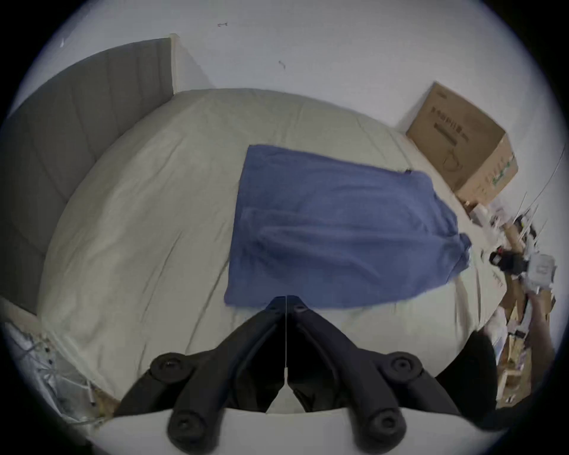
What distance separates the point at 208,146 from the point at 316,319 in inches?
15.75

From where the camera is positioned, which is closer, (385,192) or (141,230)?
(141,230)

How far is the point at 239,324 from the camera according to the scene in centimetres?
17.6

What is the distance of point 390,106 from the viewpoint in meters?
0.733

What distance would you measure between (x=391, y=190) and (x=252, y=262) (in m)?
0.382

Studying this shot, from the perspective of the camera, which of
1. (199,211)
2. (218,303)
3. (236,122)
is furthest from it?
(236,122)

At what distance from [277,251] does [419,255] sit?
0.989ft

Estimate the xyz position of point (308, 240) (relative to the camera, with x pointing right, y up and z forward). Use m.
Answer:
(0.036, -0.018, 0.251)

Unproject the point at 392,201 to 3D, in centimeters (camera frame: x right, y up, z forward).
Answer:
(26.1, 6.5, 35.2)

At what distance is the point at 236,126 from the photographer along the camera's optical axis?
404 mm

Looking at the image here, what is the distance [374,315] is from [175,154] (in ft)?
1.619

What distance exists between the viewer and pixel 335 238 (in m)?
0.263

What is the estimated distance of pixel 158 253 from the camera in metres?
0.197

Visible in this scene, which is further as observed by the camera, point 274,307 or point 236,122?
point 236,122

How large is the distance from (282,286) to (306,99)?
881 mm

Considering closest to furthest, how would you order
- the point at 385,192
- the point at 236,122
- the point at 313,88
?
the point at 385,192, the point at 236,122, the point at 313,88

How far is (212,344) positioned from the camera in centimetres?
15.7

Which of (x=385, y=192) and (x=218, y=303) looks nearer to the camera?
(x=218, y=303)

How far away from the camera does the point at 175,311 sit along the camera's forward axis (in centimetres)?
16.5

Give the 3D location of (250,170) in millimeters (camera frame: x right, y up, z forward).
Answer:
(-65, 112, 310)

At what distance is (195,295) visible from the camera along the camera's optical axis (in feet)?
0.596

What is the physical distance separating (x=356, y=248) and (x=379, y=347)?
0.165 metres

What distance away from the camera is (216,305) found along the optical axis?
0.182 metres
